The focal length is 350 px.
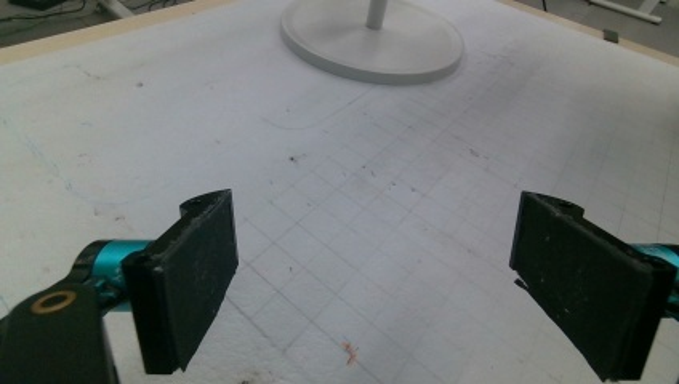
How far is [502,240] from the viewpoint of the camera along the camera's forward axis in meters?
0.224

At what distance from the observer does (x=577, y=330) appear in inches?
2.86

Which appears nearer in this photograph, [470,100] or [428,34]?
[470,100]

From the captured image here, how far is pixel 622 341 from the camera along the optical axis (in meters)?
0.063

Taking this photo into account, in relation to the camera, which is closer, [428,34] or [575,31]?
[428,34]

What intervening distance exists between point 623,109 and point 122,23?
0.538 meters

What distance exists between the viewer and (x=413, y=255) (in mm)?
209

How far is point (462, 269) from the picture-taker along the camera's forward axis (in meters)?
0.206

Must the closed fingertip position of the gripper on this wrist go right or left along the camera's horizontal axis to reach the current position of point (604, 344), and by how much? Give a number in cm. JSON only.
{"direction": "right", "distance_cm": 4.0}

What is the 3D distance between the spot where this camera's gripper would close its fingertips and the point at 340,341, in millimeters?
89

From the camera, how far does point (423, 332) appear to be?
17.8 centimetres

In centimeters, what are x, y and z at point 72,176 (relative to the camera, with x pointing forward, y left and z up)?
(21.8, 16.8, 0.9)

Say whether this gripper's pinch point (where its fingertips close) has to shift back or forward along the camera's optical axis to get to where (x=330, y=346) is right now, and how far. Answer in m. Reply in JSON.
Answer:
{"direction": "forward", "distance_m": 0.055}

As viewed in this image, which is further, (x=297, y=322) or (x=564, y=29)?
(x=564, y=29)

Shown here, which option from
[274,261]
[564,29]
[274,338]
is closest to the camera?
[274,338]

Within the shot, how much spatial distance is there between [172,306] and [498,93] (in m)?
0.367

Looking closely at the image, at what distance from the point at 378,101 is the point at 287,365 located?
0.760 ft

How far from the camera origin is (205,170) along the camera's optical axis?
235mm

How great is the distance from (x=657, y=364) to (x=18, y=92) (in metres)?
0.456

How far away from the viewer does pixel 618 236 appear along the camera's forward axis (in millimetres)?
240

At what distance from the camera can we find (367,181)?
0.246m

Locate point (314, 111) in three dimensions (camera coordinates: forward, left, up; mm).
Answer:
(293, 20, 67)

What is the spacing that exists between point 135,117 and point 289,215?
150mm

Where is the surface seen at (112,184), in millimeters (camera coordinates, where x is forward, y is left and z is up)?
(217, 142, 4)

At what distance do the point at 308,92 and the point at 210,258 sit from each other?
0.252 meters

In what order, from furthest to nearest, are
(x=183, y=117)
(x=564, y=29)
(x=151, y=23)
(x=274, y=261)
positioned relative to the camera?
(x=564, y=29) → (x=151, y=23) → (x=183, y=117) → (x=274, y=261)

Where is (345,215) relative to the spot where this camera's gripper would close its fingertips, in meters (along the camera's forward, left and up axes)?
(0.110, 0.006, -0.009)
